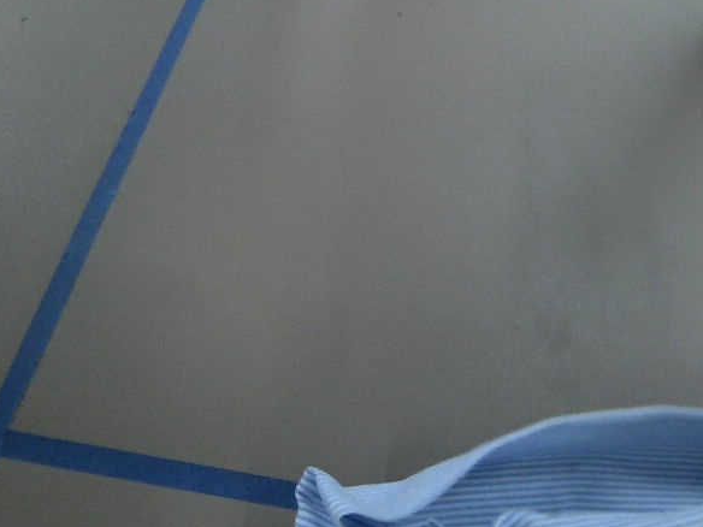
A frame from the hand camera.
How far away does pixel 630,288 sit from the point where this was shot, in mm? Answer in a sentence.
From the lens, pixel 630,288 is about 274 millimetres away.
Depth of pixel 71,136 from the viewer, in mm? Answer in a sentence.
Pixel 71,136 has a depth from the camera of 269 millimetres.
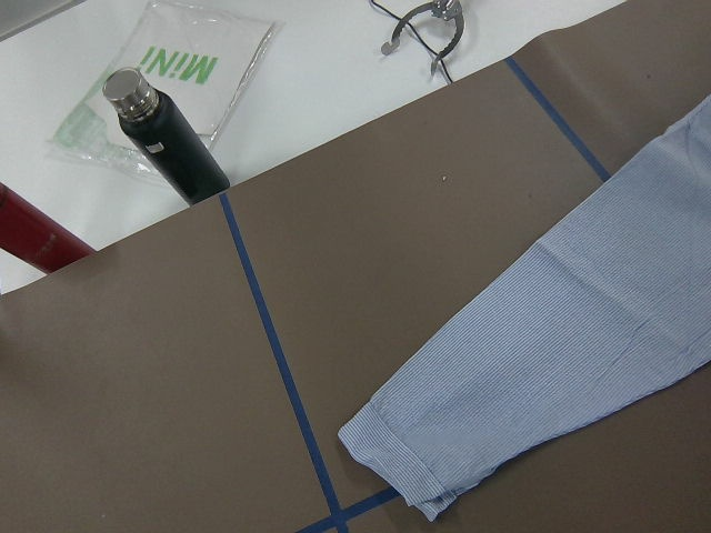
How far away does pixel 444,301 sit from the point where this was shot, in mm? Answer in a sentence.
From the lens, pixel 444,301 is about 537 millimetres away.
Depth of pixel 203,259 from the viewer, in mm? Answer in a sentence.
Pixel 203,259 has a depth from the camera of 613 millimetres.
